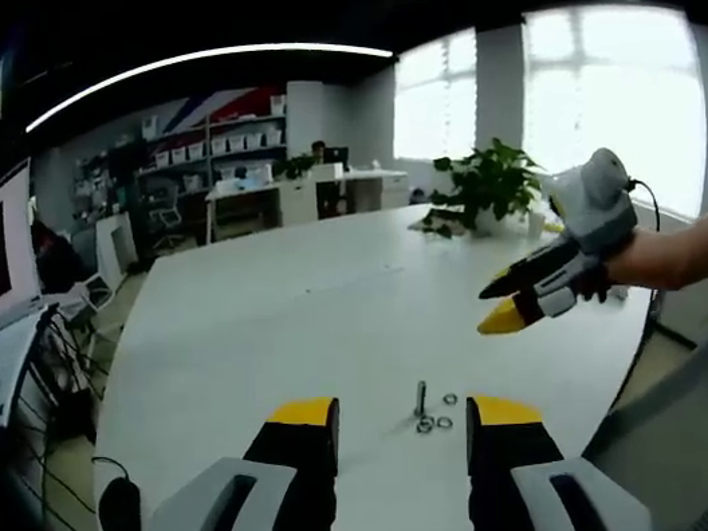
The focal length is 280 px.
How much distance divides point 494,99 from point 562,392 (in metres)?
3.096

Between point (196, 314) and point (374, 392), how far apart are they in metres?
0.450

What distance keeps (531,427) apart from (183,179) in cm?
579.3

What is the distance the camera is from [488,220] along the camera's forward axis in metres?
0.951

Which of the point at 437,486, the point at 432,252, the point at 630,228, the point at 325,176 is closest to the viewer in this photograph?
the point at 630,228

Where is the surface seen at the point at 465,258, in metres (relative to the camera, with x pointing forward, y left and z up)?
(0.774, -0.322, 0.023)

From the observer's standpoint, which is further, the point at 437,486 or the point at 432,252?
the point at 432,252

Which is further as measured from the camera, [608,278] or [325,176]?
[325,176]

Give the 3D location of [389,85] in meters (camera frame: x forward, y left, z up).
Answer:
(4.174, -0.490, 3.120)

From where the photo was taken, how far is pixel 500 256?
768 mm

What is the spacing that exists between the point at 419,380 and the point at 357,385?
8.8cm

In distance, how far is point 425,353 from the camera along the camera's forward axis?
0.425 meters

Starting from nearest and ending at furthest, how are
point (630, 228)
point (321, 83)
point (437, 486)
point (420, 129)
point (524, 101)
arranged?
point (630, 228) < point (437, 486) < point (524, 101) < point (420, 129) < point (321, 83)

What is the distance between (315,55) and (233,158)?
2573 millimetres

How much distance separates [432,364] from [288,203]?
2859 mm

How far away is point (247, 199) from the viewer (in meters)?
4.777

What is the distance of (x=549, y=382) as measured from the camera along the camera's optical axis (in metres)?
0.318

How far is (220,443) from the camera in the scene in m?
0.283

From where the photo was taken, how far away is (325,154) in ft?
12.363

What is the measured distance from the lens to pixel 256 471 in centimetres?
5.9

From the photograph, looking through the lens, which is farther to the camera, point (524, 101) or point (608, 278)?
point (524, 101)

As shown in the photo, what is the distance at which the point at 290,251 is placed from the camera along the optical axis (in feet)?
2.953

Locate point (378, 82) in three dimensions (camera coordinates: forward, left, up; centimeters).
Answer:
(443.9, -32.2, 336.8)
